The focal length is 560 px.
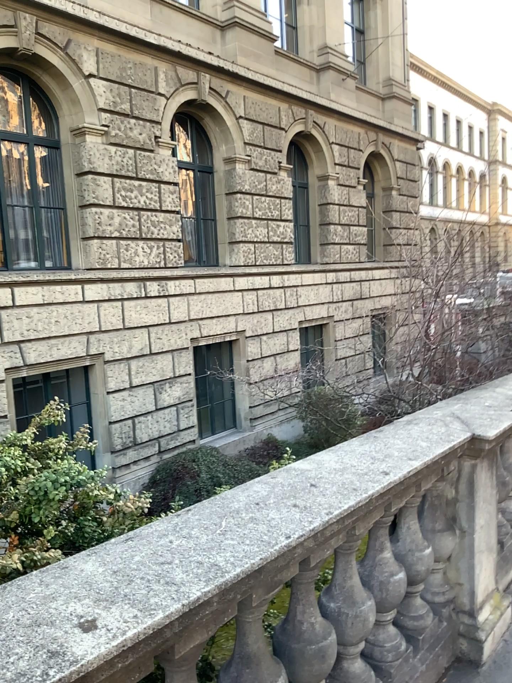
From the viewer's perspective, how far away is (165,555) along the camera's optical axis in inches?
47.6

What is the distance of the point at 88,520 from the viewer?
6.72 feet

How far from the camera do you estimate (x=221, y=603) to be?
131cm

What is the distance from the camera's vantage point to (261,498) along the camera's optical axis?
1537 mm

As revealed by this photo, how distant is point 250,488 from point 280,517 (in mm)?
207

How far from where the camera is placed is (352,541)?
1.88 metres

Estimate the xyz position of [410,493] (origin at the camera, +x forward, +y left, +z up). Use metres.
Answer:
(2.20, -0.61, -0.62)

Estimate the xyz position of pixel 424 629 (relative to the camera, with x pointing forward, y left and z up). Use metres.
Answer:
(2.31, -0.69, -1.21)

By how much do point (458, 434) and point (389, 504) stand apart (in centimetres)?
36

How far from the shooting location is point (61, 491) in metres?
1.94

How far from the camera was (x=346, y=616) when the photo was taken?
1.88 metres

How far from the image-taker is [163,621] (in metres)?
1.02

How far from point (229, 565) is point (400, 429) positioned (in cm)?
133

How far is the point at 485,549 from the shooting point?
2539 mm

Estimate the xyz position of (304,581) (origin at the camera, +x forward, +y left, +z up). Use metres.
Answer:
(1.68, -0.15, -0.74)
